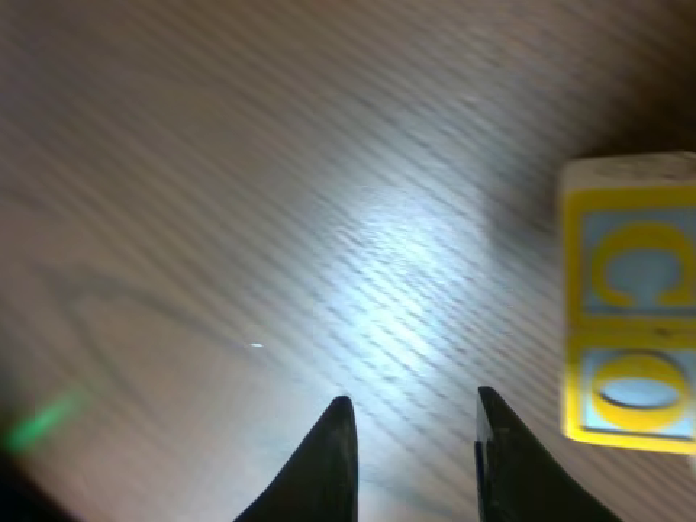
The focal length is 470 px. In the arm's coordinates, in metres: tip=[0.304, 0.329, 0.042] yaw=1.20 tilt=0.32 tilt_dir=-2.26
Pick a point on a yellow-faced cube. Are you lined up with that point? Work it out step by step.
Yellow-faced cube: at (643, 379)
Spot straight below the gripper: (455, 321)
Offset right in the image ≈ 0.046 m
Offset up in the image ≈ 0.011 m (as if seen from straight overhead; perspective puts the point's pixel below the landing spot)
Image right, in the arm's axes = (cos(yaw), sin(yaw)) = (cos(1.20), sin(1.20)) = (0.362, 0.932)
Image up, in the arm's axes = (-sin(yaw), cos(yaw)) = (-0.932, 0.362)
Move = offset right · image right + offset up · image up = 0.046 · (0.362, 0.932) + 0.011 · (-0.932, 0.362) = (0.006, 0.047) m
New position = tip + move = (0.304, 0.329) + (0.006, 0.047) = (0.310, 0.376) m
Distance to move = √(0.006² + 0.047²) = 0.047 m
Lined up (within 0.02 m)? 0.047 ≥ 0.02, so no
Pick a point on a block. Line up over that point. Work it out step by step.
Block: at (653, 205)
Spot straight below the gripper: (455, 321)
Offset right in the image ≈ 0.042 m
Offset up in the image ≈ 0.046 m
Image right, in the arm's axes = (cos(yaw), sin(yaw)) = (cos(1.20), sin(1.20)) = (0.362, 0.932)
Image up, in the arm's axes = (-sin(yaw), cos(yaw)) = (-0.932, 0.362)
Move = offset right · image right + offset up · image up = 0.042 · (0.362, 0.932) + 0.046 · (-0.932, 0.362) = (-0.028, 0.056) m
New position = tip + move = (0.304, 0.329) + (-0.028, 0.056) = (0.276, 0.385) m
Distance to move = √((-0.028)² + 0.056²) = 0.063 m
Lined up before the move (within 0.02 m)? 0.063 ≥ 0.02, so no
